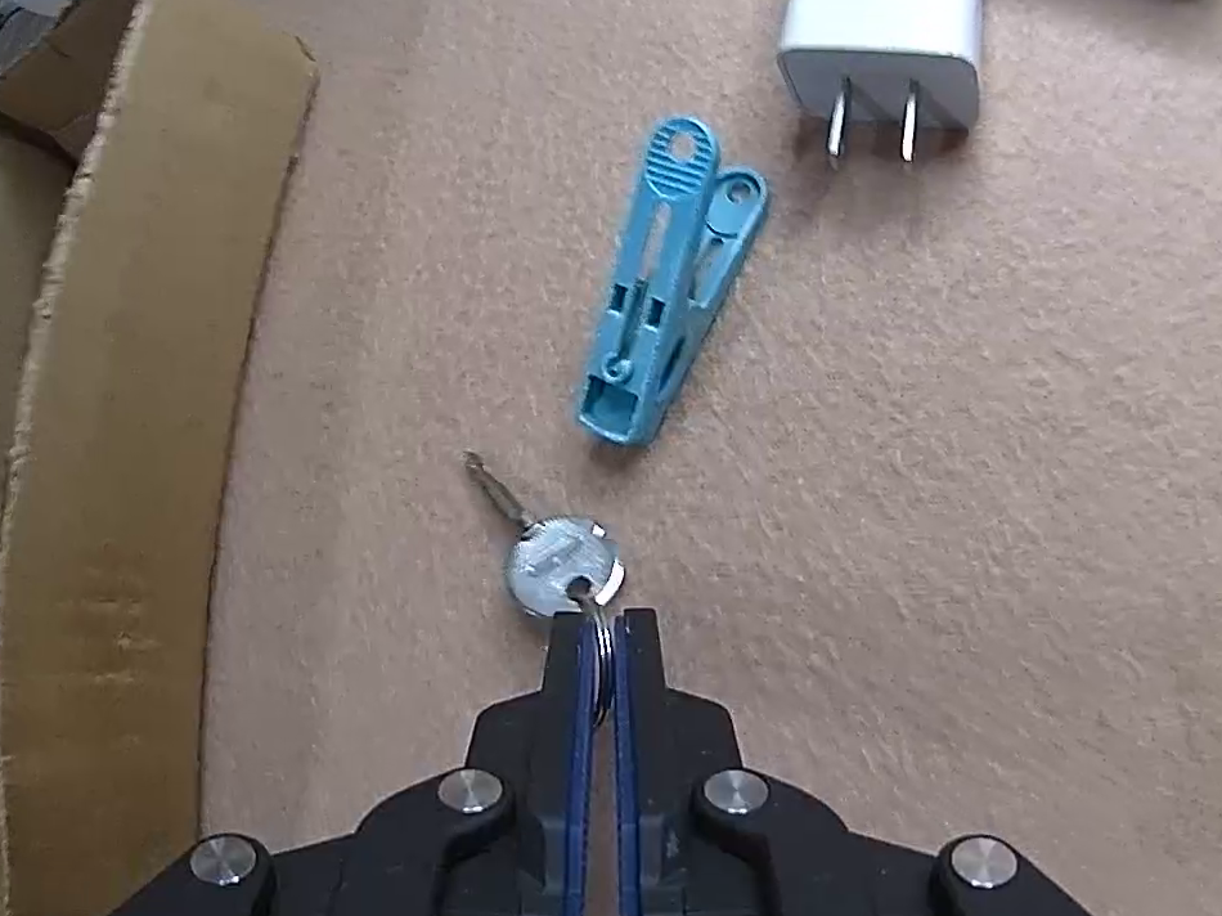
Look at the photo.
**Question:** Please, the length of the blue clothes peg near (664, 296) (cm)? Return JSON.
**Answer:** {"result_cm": 5.3}

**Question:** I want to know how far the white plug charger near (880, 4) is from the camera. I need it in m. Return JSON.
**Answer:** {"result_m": 0.116}

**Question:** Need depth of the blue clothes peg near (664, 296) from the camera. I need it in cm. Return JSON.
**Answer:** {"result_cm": 12.6}

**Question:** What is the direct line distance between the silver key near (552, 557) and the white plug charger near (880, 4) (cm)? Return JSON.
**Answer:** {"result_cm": 11.1}

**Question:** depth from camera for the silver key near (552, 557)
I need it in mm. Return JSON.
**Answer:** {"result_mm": 135}

